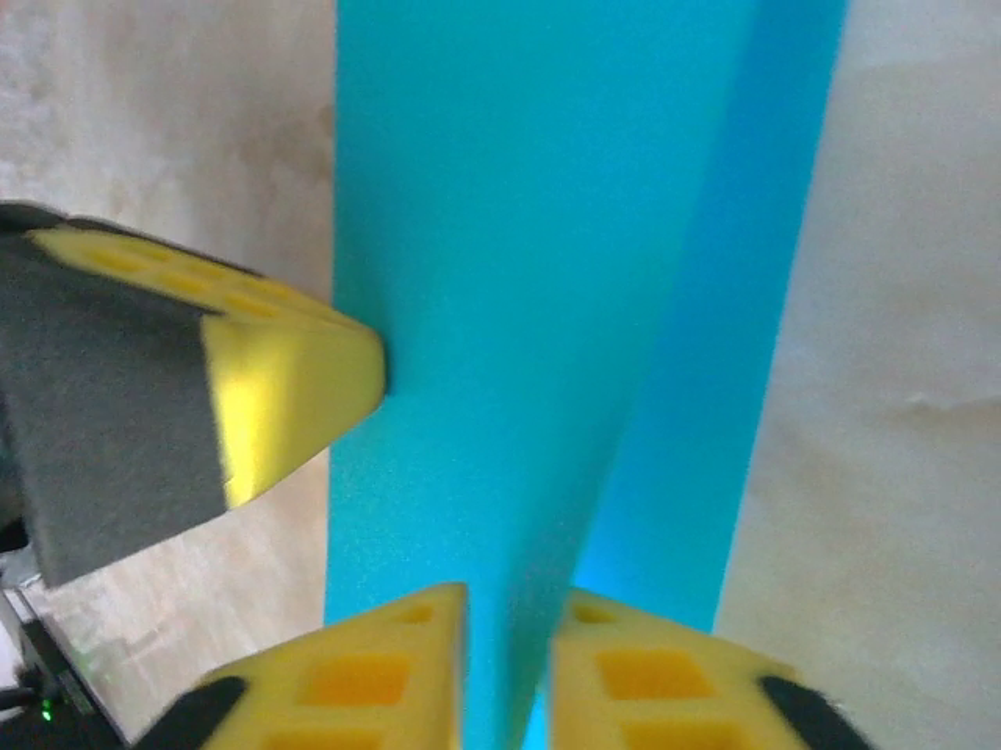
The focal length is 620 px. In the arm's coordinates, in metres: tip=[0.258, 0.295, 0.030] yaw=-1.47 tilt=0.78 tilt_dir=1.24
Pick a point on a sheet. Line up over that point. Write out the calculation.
Sheet: pixel (532, 346)
Going straight down, the gripper lands at: (575, 572)
Gap right in the image: about -0.008 m
Gap up in the image: about 0.039 m
Image right, in the arm's axes = (cos(yaw), sin(yaw)) = (cos(-1.47), sin(-1.47)) = (0.101, -0.995)
Image up, in the arm's axes = (-sin(yaw), cos(yaw)) = (0.995, 0.101)
Move = gap right * image right + gap up * image up = -0.008 * (0.101, -0.995) + 0.039 * (0.995, 0.101) = (0.038, 0.012) m
Target = tip + move = (0.258, 0.295) + (0.038, 0.012) = (0.296, 0.307) m
Distance to move = sqrt(0.038^2 + 0.012^2) = 0.040 m
Already lined up (within 0.02 m)? 0.040 >= 0.02, so no
